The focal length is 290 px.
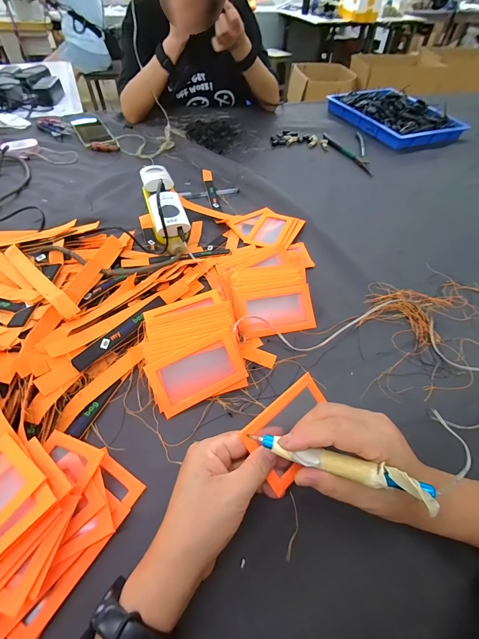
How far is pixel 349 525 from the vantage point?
27.4 centimetres

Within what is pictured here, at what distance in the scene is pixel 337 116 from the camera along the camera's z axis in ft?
2.96

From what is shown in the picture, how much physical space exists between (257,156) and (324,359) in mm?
594

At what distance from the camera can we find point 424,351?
1.270 feet

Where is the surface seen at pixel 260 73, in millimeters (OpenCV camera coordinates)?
(58, -673, 788)

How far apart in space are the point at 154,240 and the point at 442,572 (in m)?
0.56

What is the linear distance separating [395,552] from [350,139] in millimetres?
905

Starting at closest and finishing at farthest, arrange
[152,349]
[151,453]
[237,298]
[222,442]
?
[222,442] → [151,453] → [152,349] → [237,298]

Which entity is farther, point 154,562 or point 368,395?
point 368,395

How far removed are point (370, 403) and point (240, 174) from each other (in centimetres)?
54.5

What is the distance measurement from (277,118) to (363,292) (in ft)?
2.40

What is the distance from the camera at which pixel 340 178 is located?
0.67m

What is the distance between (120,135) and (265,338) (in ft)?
2.40

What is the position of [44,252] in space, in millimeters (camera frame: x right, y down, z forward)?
(-302, -103, 445)

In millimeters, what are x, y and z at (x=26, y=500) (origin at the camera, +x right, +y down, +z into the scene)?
(-168, 142, 227)

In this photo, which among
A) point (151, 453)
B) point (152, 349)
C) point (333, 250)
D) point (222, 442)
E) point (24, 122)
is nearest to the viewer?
point (222, 442)

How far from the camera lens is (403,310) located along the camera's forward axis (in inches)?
16.77

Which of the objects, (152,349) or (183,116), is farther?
(183,116)

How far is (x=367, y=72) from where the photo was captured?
2.07 meters

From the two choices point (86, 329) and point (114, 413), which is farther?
point (86, 329)

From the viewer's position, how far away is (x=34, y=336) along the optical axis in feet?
1.09

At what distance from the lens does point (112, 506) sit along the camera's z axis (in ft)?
0.84

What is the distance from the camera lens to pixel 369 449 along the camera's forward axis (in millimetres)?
212
